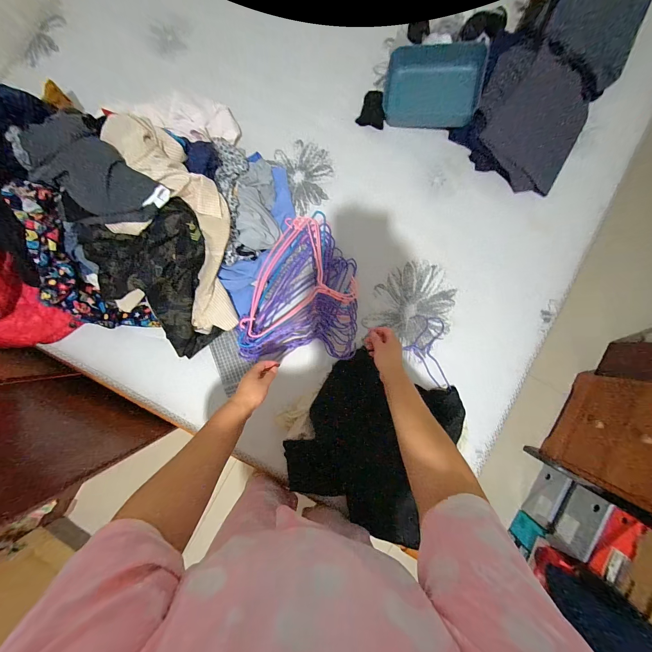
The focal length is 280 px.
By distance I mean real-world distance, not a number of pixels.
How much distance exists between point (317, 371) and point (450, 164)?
0.728 metres

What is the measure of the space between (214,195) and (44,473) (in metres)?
0.877

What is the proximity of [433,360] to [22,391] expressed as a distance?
42.84 inches

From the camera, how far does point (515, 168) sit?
32.35 inches

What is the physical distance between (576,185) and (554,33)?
1.321 ft

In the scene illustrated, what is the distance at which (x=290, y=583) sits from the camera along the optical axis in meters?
0.272

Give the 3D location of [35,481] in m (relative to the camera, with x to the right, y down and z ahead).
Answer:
(-0.778, 0.416, 0.757)

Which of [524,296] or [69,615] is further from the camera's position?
[524,296]

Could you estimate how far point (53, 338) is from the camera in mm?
783

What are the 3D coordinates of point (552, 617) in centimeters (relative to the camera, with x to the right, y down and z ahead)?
(18.8, 24.2, 23.4)

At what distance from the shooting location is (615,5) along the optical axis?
732mm

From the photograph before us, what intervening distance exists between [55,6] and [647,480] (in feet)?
7.165

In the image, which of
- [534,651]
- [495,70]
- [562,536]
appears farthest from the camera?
[562,536]

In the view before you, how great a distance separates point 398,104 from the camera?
80.6 centimetres

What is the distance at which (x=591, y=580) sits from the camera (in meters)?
0.888

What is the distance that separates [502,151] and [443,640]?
1038 mm

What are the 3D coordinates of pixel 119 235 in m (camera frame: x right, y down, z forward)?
(-0.466, -0.205, 0.637)

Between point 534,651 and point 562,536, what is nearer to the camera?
point 534,651

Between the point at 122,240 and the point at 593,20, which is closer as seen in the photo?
the point at 122,240

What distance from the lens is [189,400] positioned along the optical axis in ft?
2.641

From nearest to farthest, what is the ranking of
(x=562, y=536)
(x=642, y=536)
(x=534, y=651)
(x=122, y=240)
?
(x=534, y=651), (x=122, y=240), (x=642, y=536), (x=562, y=536)

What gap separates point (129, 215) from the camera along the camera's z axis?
0.620 metres

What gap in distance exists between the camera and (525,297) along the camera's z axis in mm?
834
